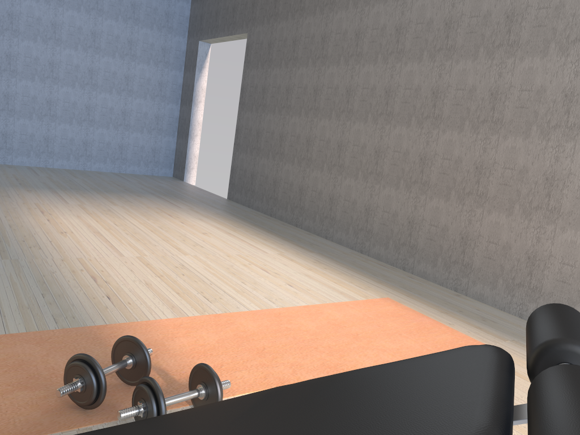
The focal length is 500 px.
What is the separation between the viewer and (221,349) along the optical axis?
212cm

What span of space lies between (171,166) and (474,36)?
544cm

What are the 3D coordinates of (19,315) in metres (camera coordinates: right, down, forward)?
(-1.17, 0.42, 2.16)

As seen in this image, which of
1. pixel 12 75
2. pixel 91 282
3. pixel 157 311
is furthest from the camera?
pixel 12 75

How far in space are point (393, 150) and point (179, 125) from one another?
457 cm

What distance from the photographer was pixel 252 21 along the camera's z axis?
6.01m

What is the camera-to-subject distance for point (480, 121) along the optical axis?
3448 mm

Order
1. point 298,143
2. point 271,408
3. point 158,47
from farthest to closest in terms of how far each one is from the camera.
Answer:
1. point 158,47
2. point 298,143
3. point 271,408

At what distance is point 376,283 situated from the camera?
3.50 meters

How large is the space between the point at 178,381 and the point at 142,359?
19cm

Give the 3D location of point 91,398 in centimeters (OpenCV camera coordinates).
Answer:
(-60, 54, 151)

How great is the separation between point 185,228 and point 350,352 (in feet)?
8.03

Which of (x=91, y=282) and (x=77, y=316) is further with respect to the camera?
(x=91, y=282)

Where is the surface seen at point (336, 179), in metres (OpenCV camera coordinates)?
(0.44, -0.35, 4.68)

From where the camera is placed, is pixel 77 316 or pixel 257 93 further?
pixel 257 93

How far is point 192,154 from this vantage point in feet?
24.9

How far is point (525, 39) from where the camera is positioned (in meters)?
3.19

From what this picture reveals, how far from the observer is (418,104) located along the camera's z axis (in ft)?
12.8

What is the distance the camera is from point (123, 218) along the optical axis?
4378 mm

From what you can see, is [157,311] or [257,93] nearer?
[157,311]

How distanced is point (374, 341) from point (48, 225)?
8.71ft

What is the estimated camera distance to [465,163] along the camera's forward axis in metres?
3.54

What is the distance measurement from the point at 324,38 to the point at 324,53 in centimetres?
14
